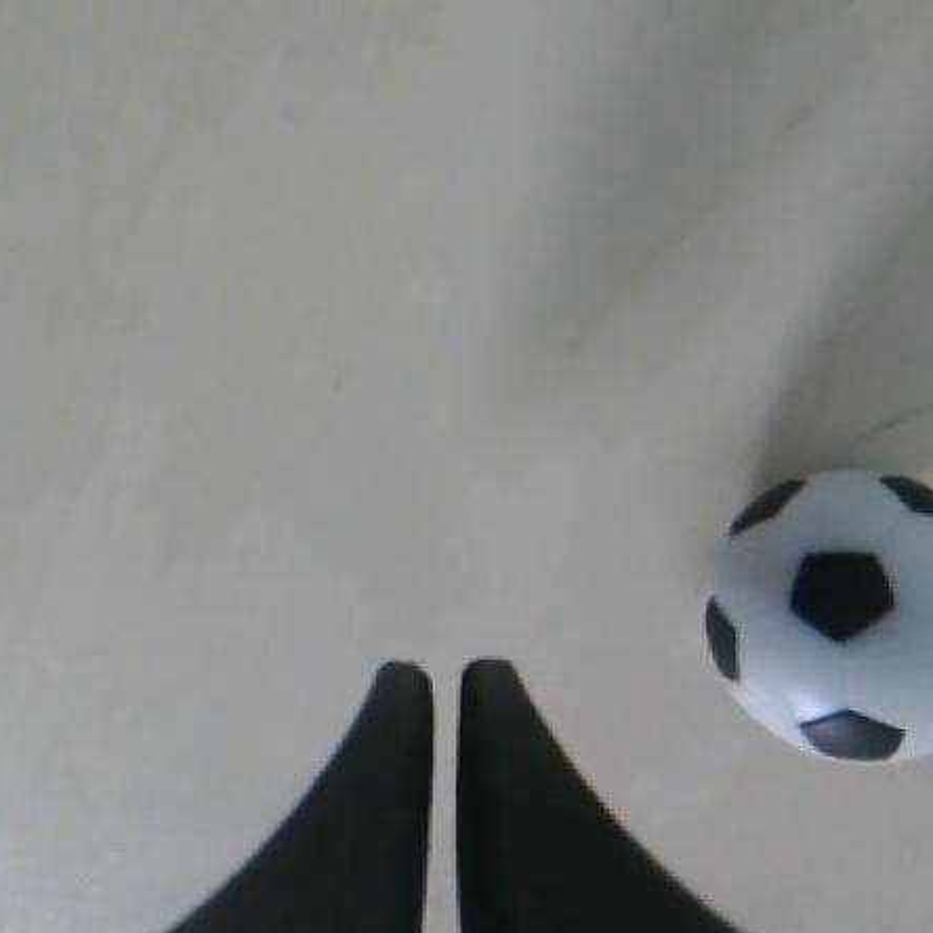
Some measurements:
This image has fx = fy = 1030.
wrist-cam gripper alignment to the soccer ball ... 4.4 cm right, 1.6 cm up.
